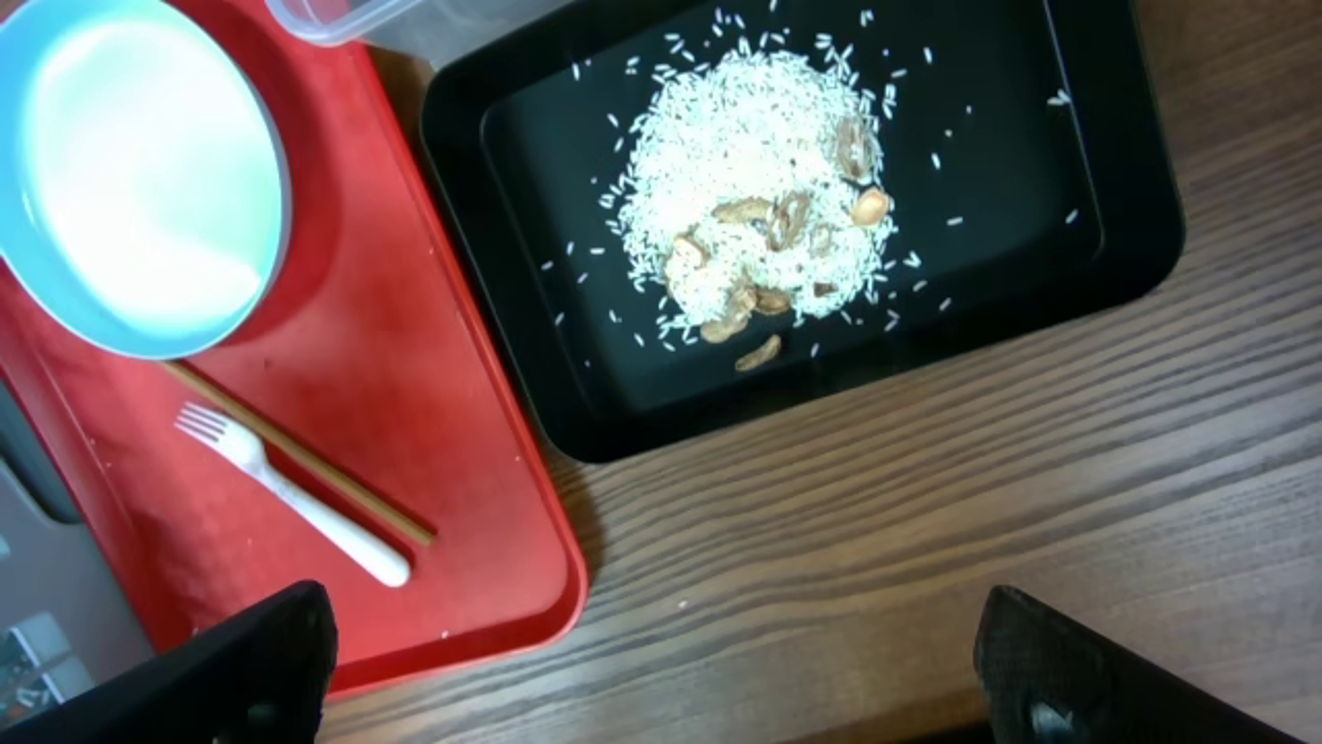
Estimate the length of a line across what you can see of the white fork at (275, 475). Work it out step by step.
True size ≈ 16.6 cm
Opposite edges: (184, 407), (408, 576)
Size in pixels = √((408 - 184)² + (576 - 407)²) = 281 px
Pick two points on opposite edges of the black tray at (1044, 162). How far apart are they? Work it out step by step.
True size ≈ 27.7 cm
Opposite edges: (467, 268), (1145, 69)
Size in pixels = √((1145 - 467)² + (268 - 69)²) = 707 px
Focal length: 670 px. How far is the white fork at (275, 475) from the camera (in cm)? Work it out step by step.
Depth = focal length · true size / size in pixels = 670 · 16.6 / 281 = 39.6 cm
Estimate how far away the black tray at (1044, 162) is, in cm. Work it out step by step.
Depth = focal length · true size / size in pixels = 670 · 27.7 / 707 = 26.3 cm
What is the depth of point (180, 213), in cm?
35.6
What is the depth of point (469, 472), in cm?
36.6
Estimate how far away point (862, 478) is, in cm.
33.0
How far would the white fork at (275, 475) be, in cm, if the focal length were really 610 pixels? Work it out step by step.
Depth = focal length · true size / size in pixels = 610 · 16.6 / 281 = 36.0 cm
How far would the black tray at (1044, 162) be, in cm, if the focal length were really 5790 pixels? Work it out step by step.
Depth = focal length · true size / size in pixels = 5790 · 27.7 / 707 = 226.9 cm
